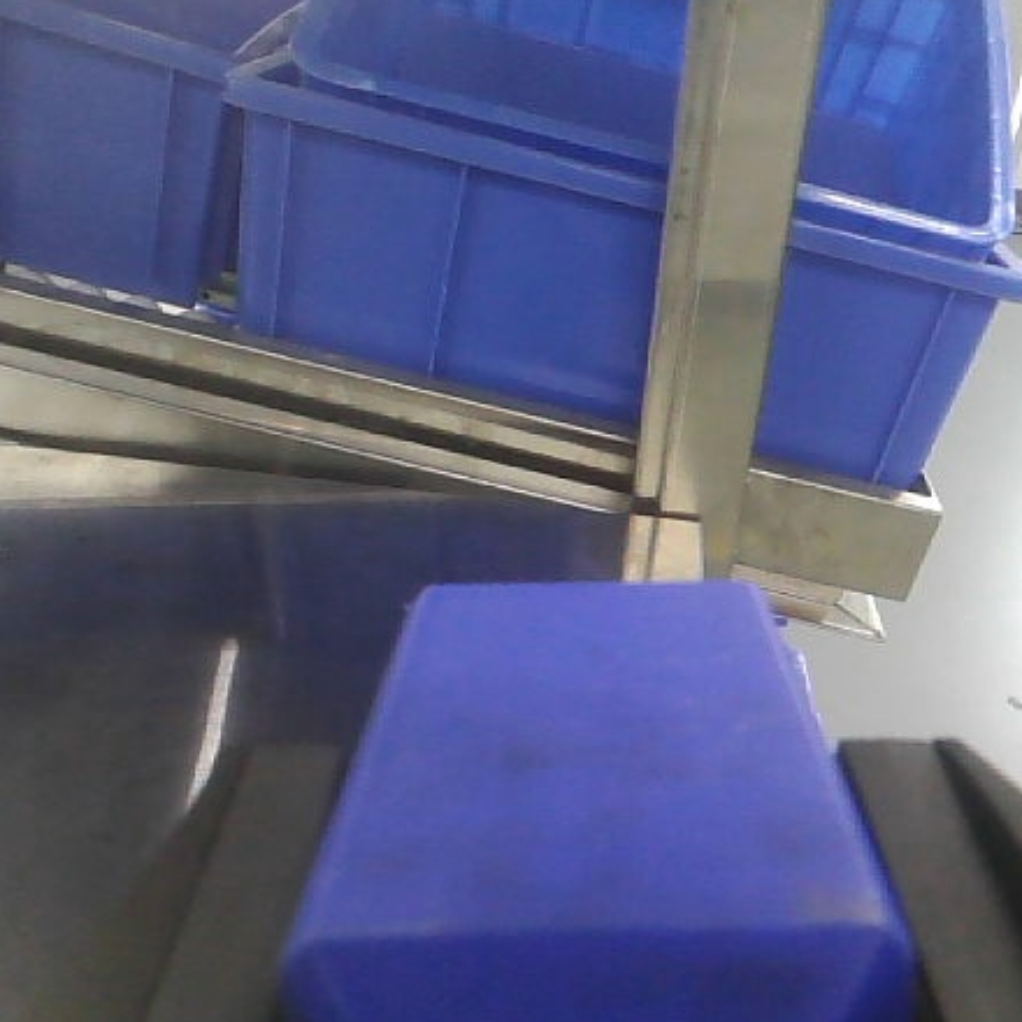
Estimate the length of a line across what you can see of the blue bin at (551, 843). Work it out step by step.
Real span ~ 4.0 cm
Opposite edges: (324, 843), (869, 843)
Apparent span = 869 - 324 = 545 px
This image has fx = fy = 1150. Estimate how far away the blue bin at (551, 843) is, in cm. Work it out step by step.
Distance from the camera = focal length * real span / apparent span = 1150 * 4.0 / 545 = 8.4 cm
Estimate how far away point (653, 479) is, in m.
0.66
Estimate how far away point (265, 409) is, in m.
0.69
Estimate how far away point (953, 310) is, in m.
0.68
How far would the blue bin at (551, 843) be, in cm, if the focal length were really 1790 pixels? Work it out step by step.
Distance from the camera = focal length * real span / apparent span = 1790 * 4.0 / 545 = 13.1 cm
